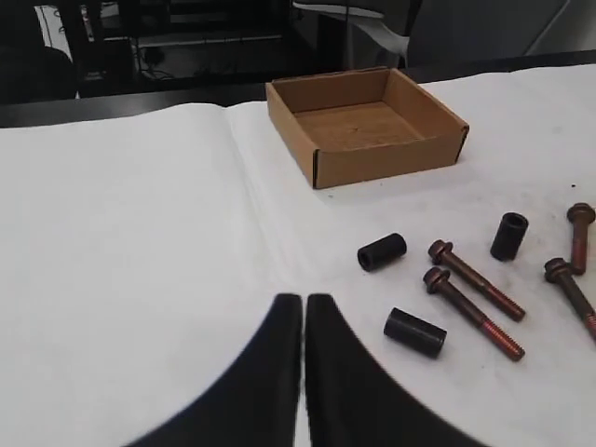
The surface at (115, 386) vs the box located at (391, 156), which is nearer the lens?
The surface at (115, 386)

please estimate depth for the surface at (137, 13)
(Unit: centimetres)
262.5 cm

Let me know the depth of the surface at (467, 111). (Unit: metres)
0.534 m

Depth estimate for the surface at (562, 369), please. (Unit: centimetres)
26.4 cm

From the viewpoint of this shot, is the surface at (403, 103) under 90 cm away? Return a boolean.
True

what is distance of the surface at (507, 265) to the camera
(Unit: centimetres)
33.0 cm

